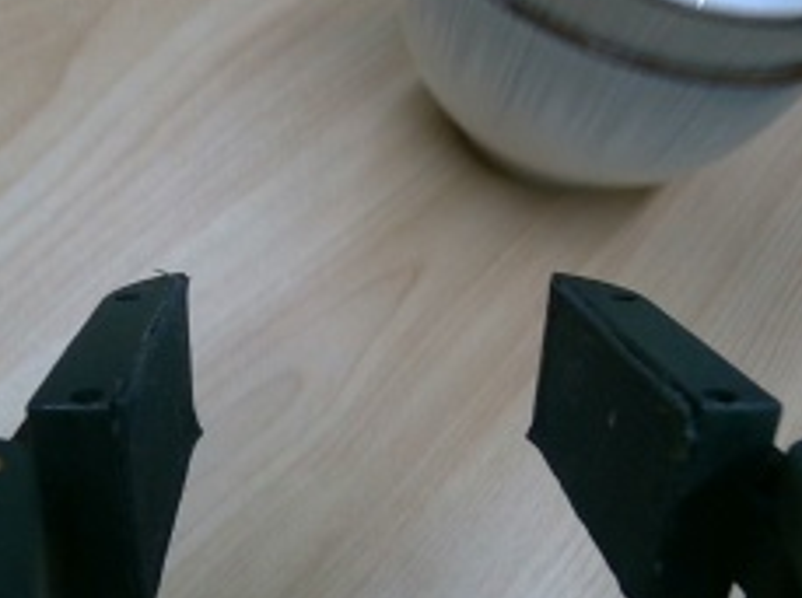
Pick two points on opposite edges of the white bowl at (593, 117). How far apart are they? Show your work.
Actual span ~ 9.1 cm
Opposite edges: (407, 38), (751, 133)
Span in pixels = sqrt((751 - 407)**2 + (133 - 38)**2) = 357 px
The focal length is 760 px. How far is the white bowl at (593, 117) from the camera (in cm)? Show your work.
Distance = focal length * actual span / span in pixels = 760 * 9.1 / 357 = 19.4 cm
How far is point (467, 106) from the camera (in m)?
0.20
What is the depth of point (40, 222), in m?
0.20
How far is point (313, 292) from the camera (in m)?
0.20
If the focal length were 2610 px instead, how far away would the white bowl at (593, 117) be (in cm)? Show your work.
Distance = focal length * actual span / span in pixels = 2610 * 9.1 / 357 = 66.5 cm
